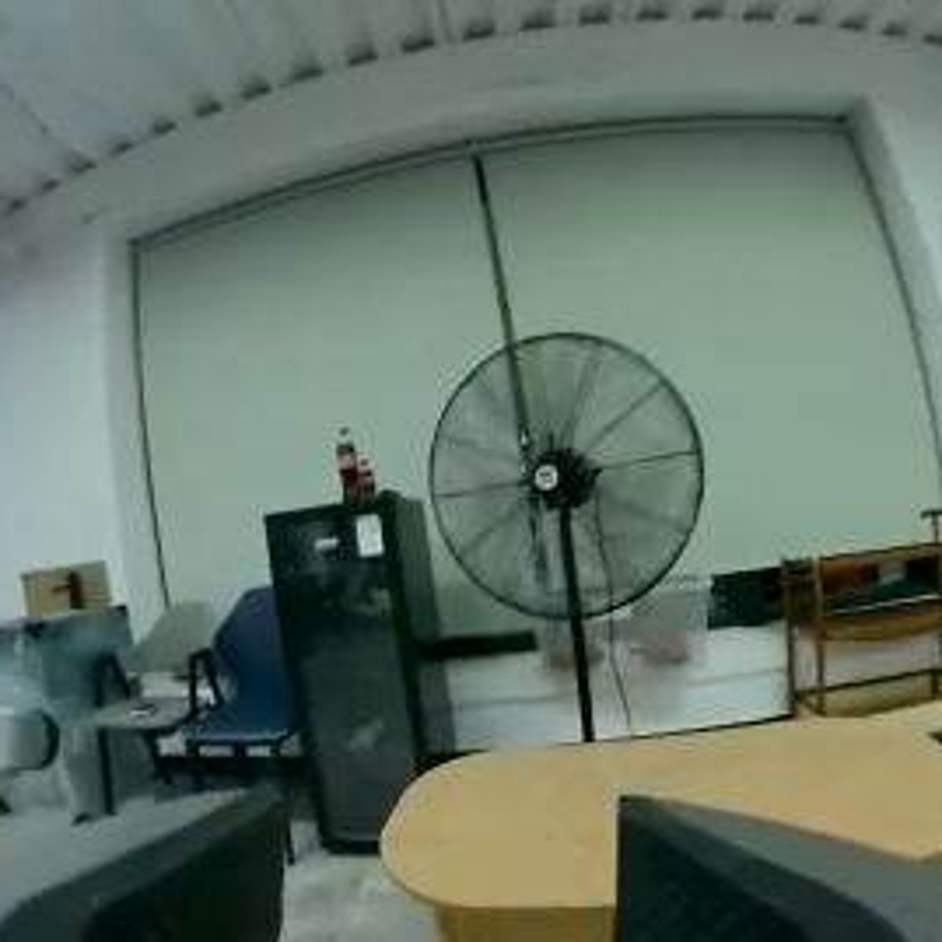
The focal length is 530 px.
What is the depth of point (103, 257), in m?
2.08
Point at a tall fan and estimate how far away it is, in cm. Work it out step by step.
Pixel: (569, 449)
Opposite edges: (433, 459), (666, 572)
Apparent span = √((666 - 433)² + (572 - 459)²) = 259 px
Physical span ≈ 71.7 cm
Depth = focal length × physical span / apparent span = 530 × 71.7 / 259 = 146.7 cm
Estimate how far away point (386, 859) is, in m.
0.74
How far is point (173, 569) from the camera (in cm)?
234.1
